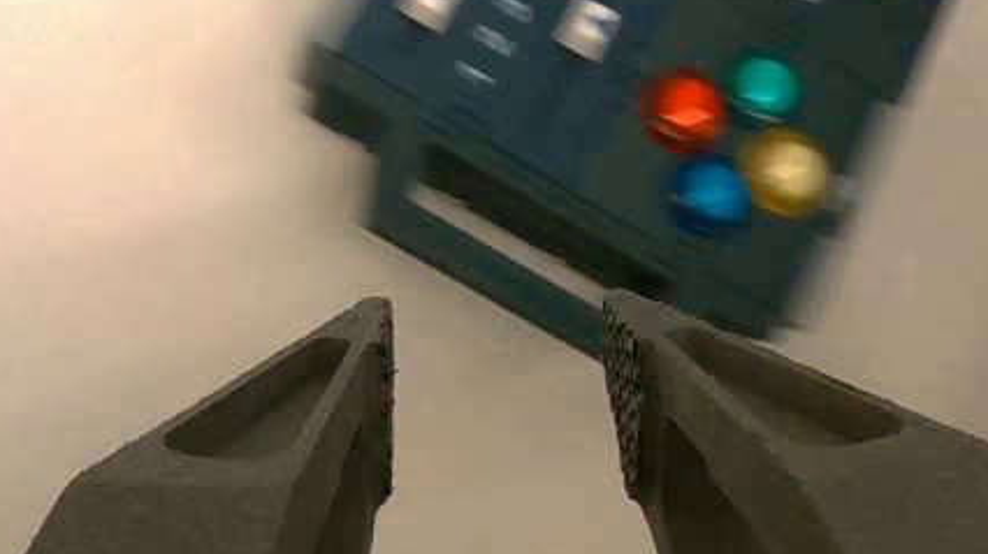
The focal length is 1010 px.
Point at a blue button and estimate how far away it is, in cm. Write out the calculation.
Location: (706, 193)
Opposite edges: (710, 158), (710, 235)
Size in pixels = 235 - 158 = 77 px
True size: about 2.8 cm
Distance = focal length * true size / size in pixels = 1010 * 2.8 / 77 = 36.7 cm
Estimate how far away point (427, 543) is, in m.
0.423
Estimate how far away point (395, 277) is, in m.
0.436
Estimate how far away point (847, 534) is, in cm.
7.4
